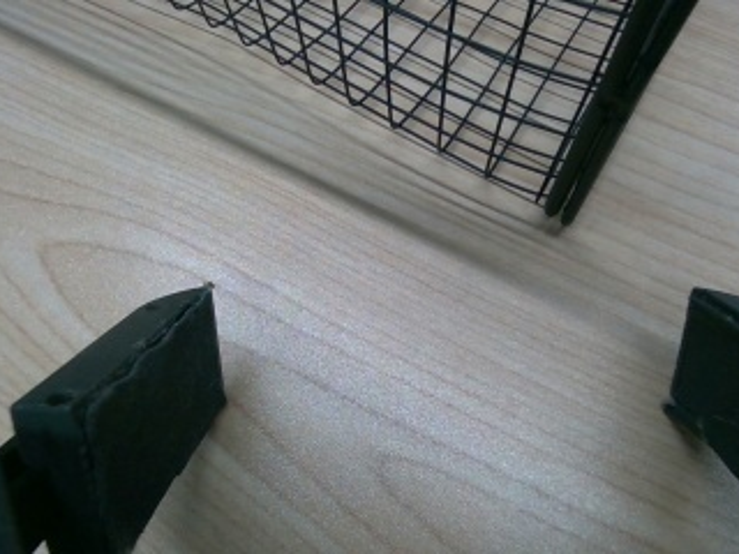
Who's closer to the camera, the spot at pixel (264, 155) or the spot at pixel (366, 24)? The spot at pixel (264, 155)
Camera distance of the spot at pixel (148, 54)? 14.8 cm
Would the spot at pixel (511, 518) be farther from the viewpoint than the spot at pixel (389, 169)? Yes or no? No
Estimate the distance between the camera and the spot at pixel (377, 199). 12.3 cm
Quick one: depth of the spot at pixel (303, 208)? 12.2 cm
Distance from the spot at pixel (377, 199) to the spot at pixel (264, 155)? 3.2 cm
